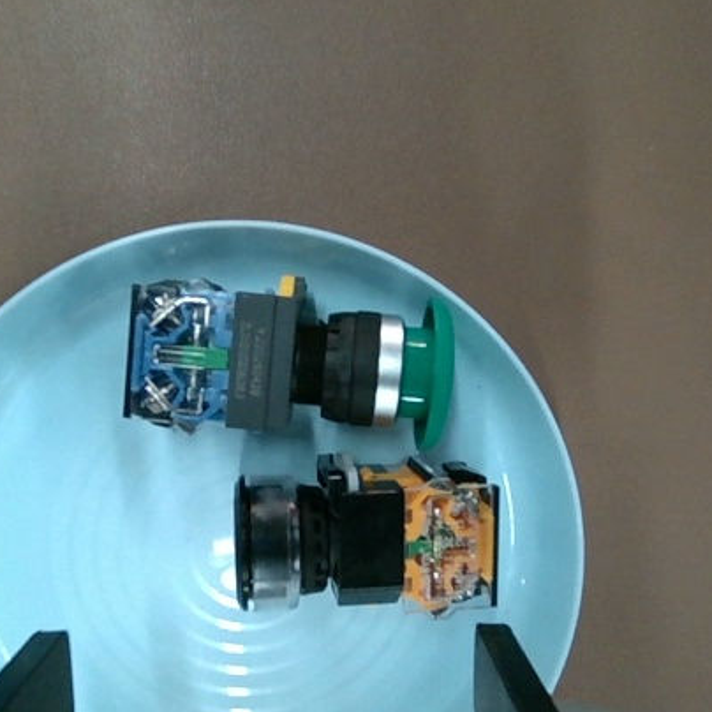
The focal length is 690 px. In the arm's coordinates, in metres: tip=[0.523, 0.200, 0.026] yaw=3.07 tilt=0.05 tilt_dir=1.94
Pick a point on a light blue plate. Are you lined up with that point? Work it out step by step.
Light blue plate: pixel (44, 511)
Going straight down, the gripper lands at: (281, 576)
Error right in the picture ≈ -0.066 m
Error up in the picture ≈ 0.023 m
Picture right, in the arm's axes = (cos(yaw), sin(yaw)) = (cos(3.07), sin(3.07)) = (-0.997, 0.072)
Picture up, in the arm's axes = (-sin(yaw), cos(yaw)) = (-0.072, -0.997)
Move = error right · picture right + error up · picture up = -0.066 · (-0.997, 0.072) + 0.023 · (-0.072, -0.997) = (0.064, -0.028) m
Goal = tip + move = (0.523, 0.200) + (0.064, -0.028) = (0.587, 0.172) m
Length of the move = √(0.064² + (-0.028)²) = 0.070 m
Lined up (within 0.02 m)? 0.070 ≥ 0.02, so no
